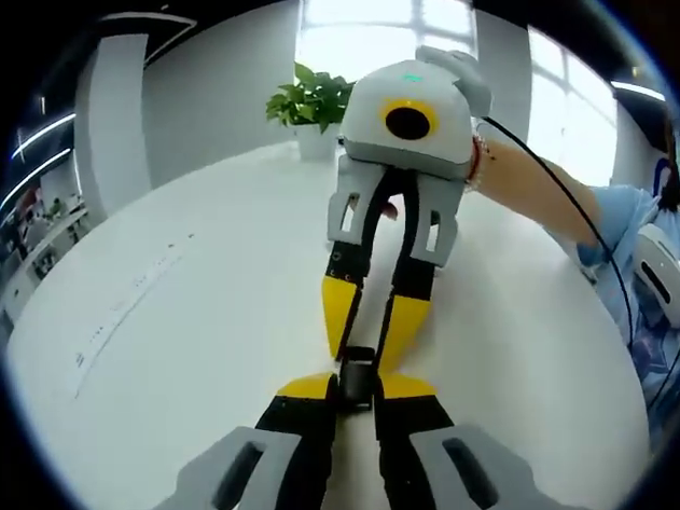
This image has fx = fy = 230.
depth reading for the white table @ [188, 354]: 0.123 m
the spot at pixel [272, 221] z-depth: 0.294 m
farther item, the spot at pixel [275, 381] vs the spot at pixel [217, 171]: the spot at pixel [217, 171]
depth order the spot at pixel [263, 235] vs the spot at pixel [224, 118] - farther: the spot at pixel [224, 118]
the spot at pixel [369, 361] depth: 0.121 m
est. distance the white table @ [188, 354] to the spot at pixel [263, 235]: 0.167 m
